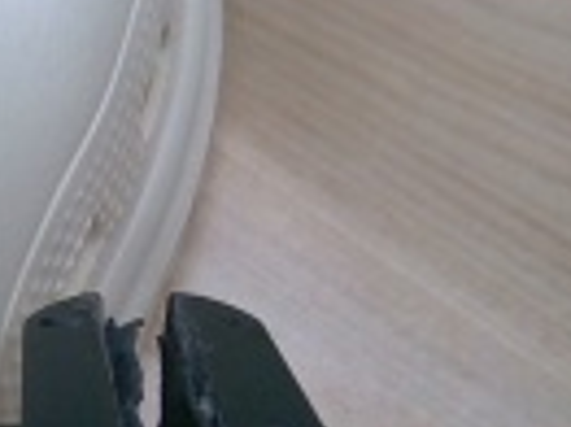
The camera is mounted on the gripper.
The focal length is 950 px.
please estimate depth for the spot at pixel x=529, y=372

about 16.6 cm

What's the camera's distance to the spot at pixel x=429, y=372?

about 16.4 cm

Quick sanity check: the spot at pixel x=433, y=6 more than 40 cm out from the camera?

no

From the viewpoint of this shot, is the spot at pixel x=438, y=355 under 7 cm away?

no

What is the distance between the camera and the spot at pixel x=311, y=193?

about 17.6 cm

What's the depth of the spot at pixel x=516, y=311 in this frame?

about 17.0 cm

